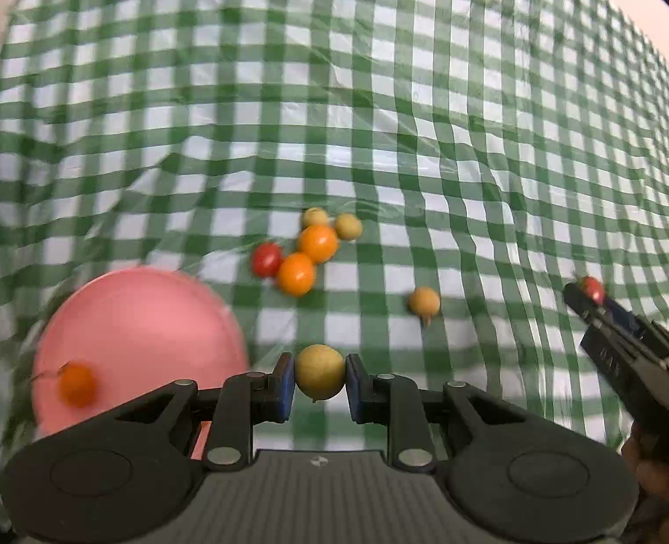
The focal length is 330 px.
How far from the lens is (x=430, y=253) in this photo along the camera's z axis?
35.3 cm

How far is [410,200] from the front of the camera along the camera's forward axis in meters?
0.387

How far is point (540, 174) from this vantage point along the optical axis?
0.418m

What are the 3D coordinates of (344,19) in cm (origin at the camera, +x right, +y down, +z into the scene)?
(1.8, -35.0, 35.1)

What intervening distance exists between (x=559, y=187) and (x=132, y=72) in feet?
2.121

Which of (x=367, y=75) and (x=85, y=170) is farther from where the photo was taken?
(x=367, y=75)

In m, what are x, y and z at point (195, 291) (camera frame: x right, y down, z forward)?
(-0.118, 0.016, 0.261)

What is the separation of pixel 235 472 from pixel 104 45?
505 mm

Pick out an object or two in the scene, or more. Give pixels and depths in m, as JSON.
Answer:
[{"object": "pink plate", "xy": [155, 323], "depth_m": 0.252}, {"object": "yellow fruit", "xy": [319, 372], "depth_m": 0.126}]

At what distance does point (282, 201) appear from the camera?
35.4cm

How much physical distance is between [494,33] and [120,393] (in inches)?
26.67

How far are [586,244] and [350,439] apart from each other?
0.452m

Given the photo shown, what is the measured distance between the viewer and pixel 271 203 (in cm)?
35.0

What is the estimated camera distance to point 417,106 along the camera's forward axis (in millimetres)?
409

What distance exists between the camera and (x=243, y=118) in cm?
38.6

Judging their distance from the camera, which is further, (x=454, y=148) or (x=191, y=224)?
(x=454, y=148)

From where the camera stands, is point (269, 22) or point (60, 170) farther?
point (269, 22)

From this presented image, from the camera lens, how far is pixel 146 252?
0.962ft
